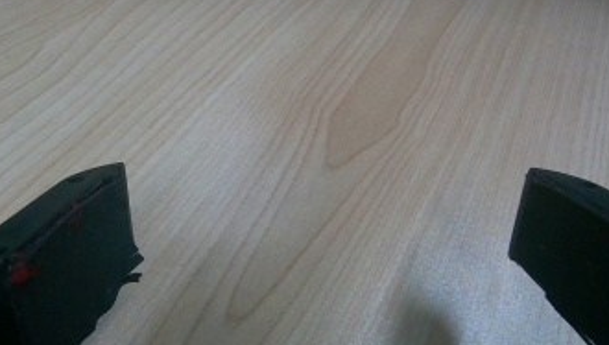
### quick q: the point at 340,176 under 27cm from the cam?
yes

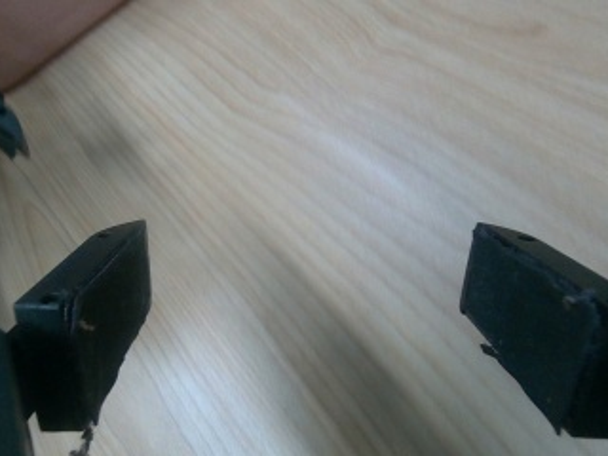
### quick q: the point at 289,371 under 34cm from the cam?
yes

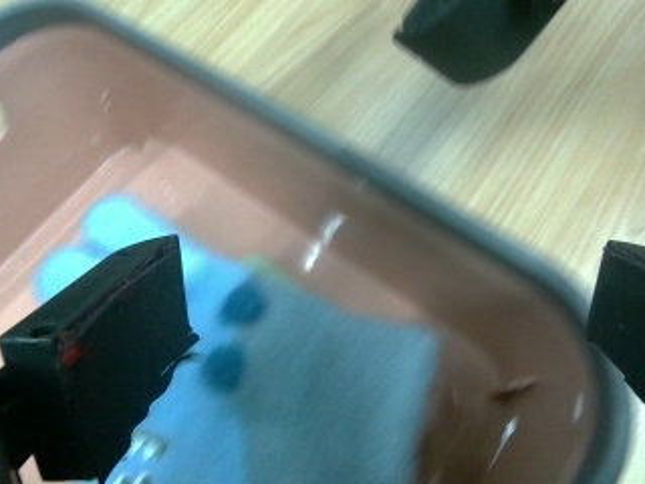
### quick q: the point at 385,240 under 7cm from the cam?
no

